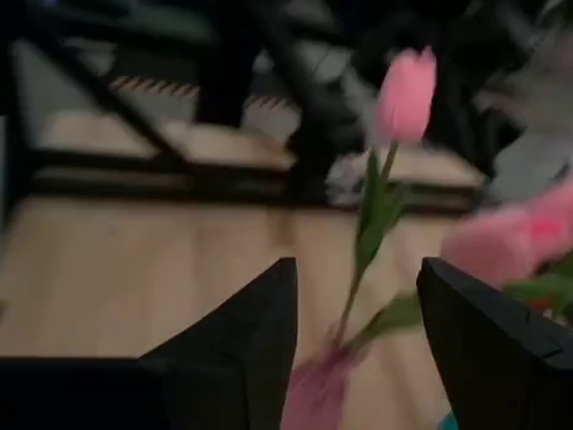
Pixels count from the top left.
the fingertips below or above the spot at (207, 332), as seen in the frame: above
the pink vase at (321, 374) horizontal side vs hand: left
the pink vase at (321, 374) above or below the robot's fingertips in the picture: below
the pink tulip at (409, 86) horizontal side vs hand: right
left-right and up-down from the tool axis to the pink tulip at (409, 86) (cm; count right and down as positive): 3.4, -3.8
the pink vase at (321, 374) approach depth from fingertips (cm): 18.3
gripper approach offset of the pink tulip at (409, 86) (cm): 12.9
